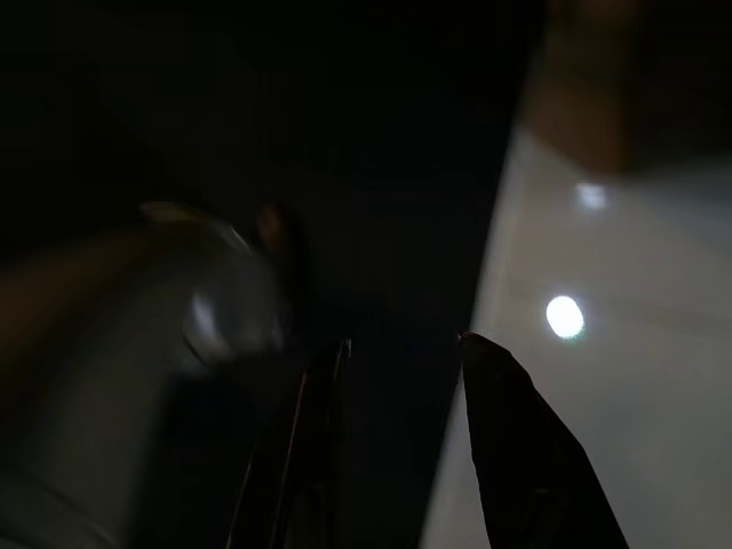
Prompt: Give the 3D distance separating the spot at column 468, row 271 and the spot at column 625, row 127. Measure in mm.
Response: 346 mm

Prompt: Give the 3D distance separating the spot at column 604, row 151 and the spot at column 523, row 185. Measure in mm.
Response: 166 mm

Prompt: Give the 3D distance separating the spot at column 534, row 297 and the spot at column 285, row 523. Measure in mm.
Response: 637 mm

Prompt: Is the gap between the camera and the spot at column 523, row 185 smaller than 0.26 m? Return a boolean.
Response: false

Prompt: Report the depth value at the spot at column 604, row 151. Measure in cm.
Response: 69.8 cm

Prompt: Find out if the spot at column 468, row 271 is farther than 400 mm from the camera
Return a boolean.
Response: true

